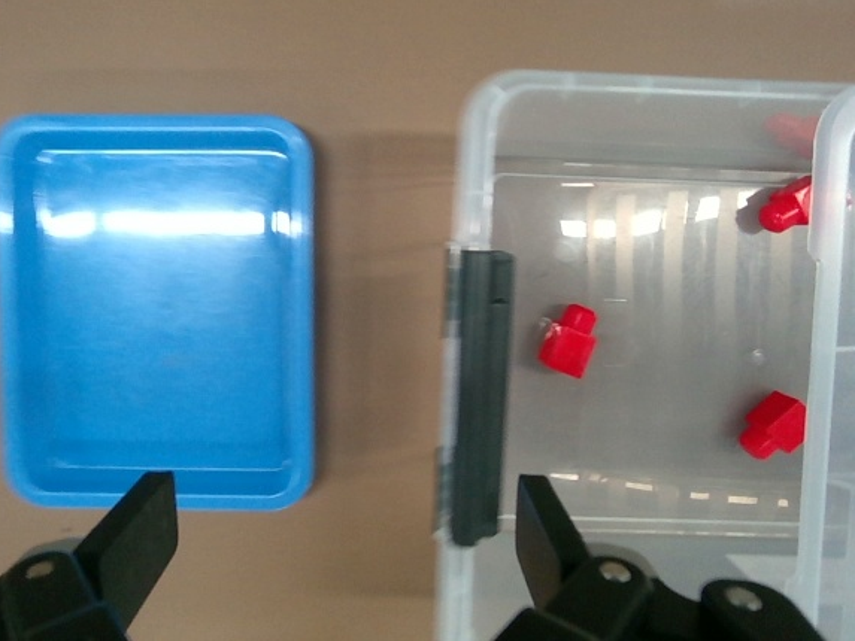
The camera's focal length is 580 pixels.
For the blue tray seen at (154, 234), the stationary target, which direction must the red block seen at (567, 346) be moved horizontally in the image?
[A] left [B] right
[A] left
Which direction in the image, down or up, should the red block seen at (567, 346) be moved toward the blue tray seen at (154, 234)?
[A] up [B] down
[A] up
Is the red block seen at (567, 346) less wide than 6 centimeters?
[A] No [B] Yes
[B] Yes
